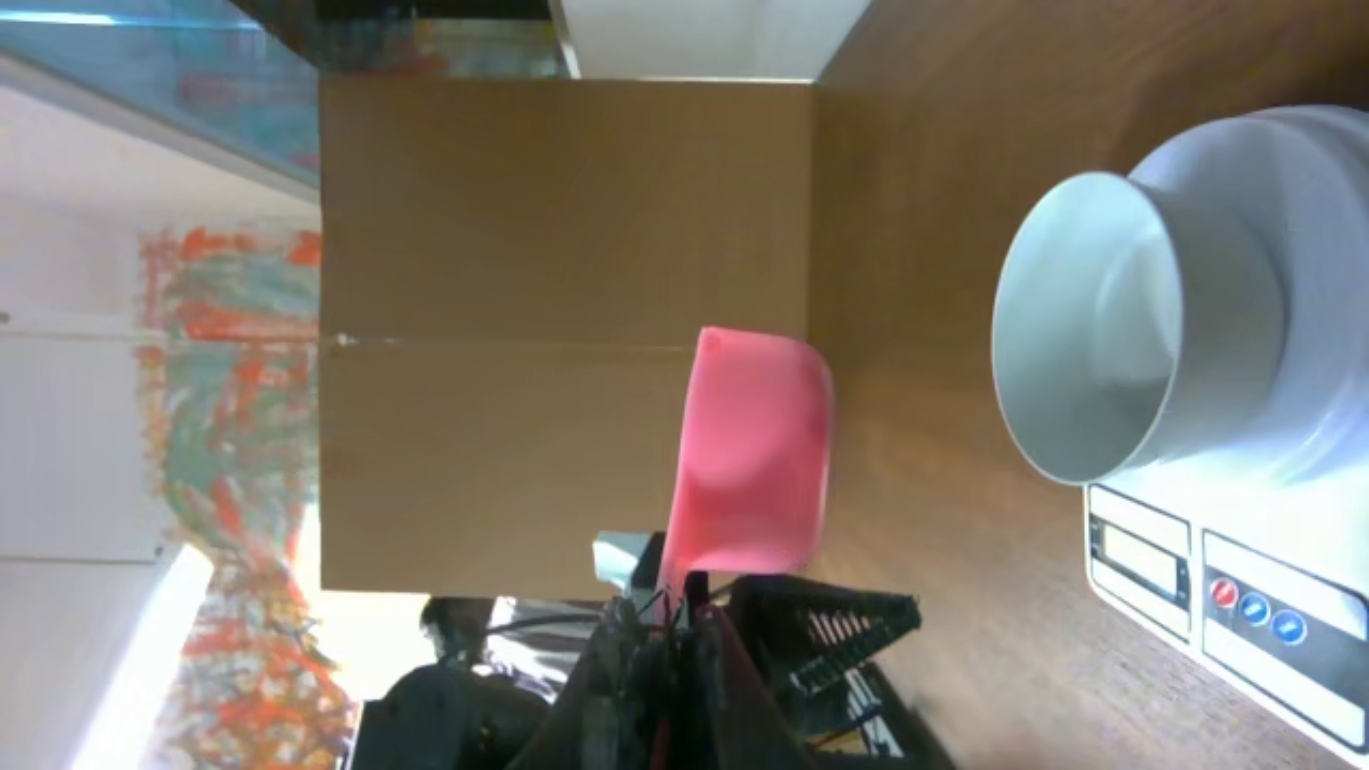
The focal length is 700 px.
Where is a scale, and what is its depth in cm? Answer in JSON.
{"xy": [1228, 527], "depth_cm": 26.9}
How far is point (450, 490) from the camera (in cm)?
106.0
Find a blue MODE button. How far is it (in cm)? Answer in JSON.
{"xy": [1290, 627], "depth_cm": 24.7}
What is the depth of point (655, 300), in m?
1.054
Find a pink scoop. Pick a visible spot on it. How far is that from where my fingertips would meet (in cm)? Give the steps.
Where the fingertips would meet: at (676, 639), depth ≈ 9.5 cm
Pink scoop: at (758, 403), depth ≈ 10.9 cm
Ahead = object depth - fingertip depth = 10.9 - 9.5 = 1.4 cm
Right of the fingertips ≈ 1.3 cm
Down from the fingertips ≈ -3.2 cm
Straight-line distance = √(ahead² + right² + down²) = √(1.4² + 1.3² + (-3.2)²) = 3.7 cm
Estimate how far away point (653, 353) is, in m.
1.059
